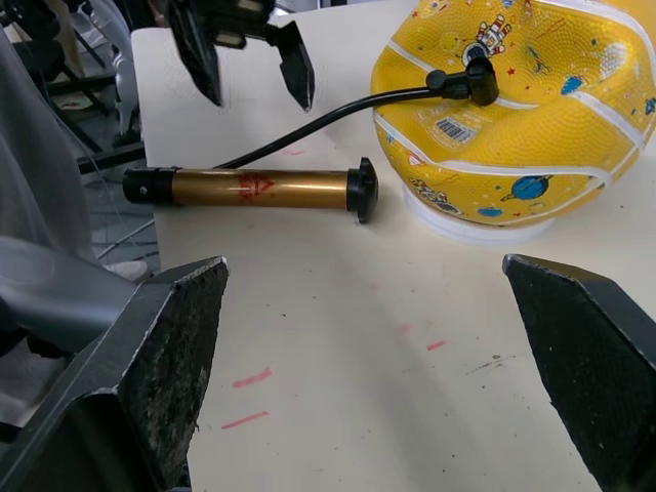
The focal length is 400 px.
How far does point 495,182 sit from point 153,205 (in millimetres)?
256

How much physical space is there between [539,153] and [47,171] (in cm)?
99.5

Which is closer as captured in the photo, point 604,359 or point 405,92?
point 604,359

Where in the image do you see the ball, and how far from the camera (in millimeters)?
[523, 114], 226 millimeters

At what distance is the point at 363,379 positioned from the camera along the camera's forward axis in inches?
8.36

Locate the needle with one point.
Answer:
(481,82)

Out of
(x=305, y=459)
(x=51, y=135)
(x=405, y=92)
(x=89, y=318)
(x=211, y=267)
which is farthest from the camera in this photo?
(x=51, y=135)

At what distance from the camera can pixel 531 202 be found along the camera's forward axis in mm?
234

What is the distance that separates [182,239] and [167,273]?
228 millimetres

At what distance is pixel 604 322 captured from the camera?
0.067m

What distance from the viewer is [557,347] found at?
8.1cm

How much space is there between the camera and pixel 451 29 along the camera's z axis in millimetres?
256

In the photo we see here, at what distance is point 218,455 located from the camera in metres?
0.188

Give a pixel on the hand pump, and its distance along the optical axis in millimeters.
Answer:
(256, 189), 300 millimeters

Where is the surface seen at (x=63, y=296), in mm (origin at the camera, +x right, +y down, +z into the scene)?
(-261, 53, 399)

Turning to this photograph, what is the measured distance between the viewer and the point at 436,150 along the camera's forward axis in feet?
0.822

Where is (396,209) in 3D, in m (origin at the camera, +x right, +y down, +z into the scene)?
(0.054, -0.026, 0.316)

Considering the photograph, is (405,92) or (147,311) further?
(405,92)

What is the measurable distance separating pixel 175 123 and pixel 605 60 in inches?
15.21

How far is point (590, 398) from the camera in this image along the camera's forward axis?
0.071 m
